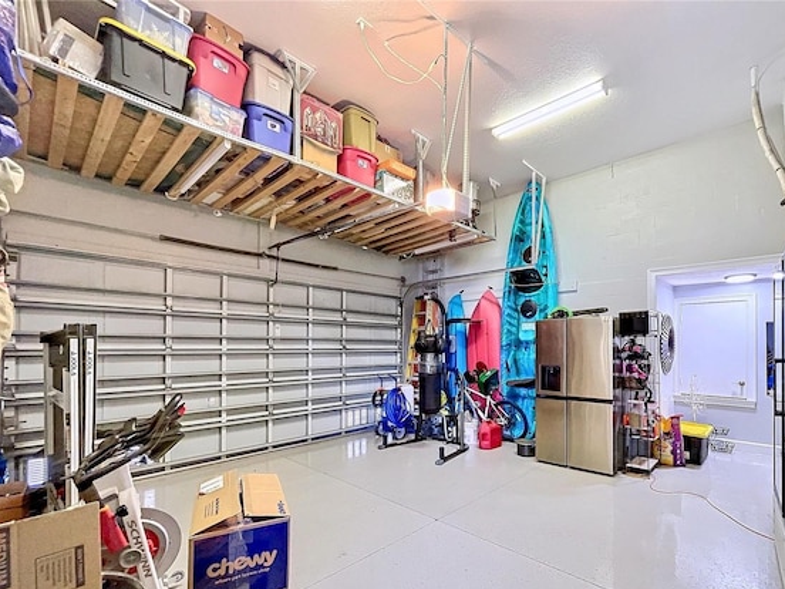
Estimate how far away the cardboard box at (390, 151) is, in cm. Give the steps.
Edge pixels: (375, 153), (401, 153)
Actual span ~ 29.0 cm
Span in the image = 401 - 375 = 26 px
Focal length ~ 380 px
Distance = focal length * actual span / span in the image = 380 * 29.0 / 26 = 423.8 cm
